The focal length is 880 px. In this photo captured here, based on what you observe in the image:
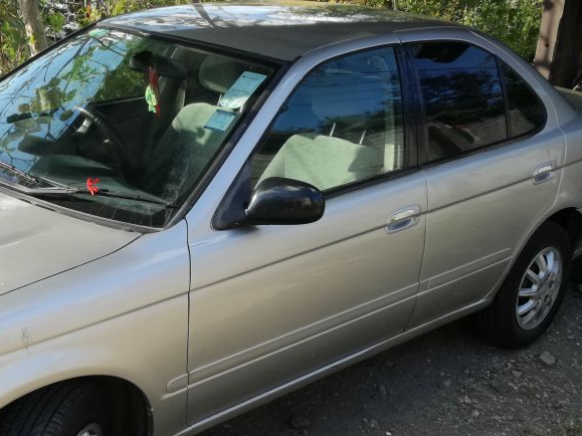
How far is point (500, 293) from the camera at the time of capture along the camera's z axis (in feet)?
15.1

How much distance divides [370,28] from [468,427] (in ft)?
6.23

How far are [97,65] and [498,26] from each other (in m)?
7.06

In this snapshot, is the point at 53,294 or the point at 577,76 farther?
the point at 577,76

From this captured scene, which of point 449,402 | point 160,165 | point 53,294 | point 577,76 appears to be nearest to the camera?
point 53,294

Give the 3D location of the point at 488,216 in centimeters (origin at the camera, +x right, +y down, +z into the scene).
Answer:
(90, 0, 416)

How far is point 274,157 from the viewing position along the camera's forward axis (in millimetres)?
3298

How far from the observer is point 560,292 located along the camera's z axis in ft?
16.4

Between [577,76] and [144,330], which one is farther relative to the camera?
[577,76]

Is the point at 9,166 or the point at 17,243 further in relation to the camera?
the point at 9,166

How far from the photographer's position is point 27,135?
3500 millimetres

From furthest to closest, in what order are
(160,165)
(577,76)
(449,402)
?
(577,76)
(449,402)
(160,165)

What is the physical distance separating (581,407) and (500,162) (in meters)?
1.32

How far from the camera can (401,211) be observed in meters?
3.68

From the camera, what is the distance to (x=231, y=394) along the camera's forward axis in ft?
10.7

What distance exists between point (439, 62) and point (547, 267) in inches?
54.3

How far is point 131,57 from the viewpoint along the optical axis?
375 cm

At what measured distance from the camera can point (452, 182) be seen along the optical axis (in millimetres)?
3946

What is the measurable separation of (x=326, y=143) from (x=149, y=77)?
78 centimetres

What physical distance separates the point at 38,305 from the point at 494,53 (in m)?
2.74

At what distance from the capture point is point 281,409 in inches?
163

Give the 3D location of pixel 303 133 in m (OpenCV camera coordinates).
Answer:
(0.04, -0.33, 3.44)

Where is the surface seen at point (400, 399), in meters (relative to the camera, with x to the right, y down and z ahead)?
(0.54, 0.89, 4.37)
